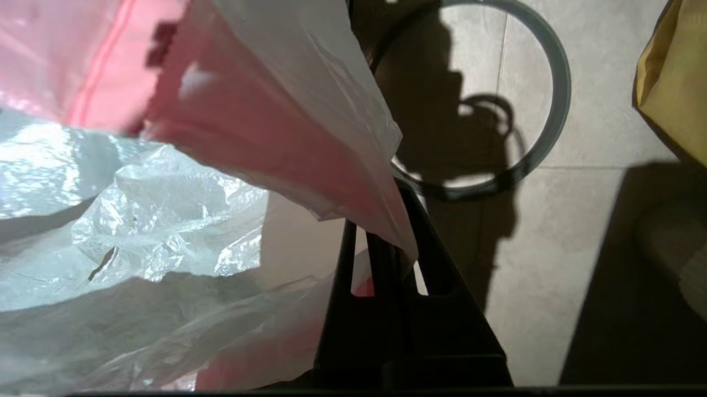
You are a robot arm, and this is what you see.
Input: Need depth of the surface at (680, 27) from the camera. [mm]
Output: It's about 357 mm away.
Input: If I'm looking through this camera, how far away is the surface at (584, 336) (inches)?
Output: It's about 22.7 in away.
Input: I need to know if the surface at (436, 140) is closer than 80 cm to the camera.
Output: Yes.
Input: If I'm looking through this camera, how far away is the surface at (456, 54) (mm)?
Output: It's about 432 mm away.
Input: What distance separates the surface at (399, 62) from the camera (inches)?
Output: The surface at (399, 62) sits about 17.4 in away.
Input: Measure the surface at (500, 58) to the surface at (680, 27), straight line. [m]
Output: It comes to 0.169 m.
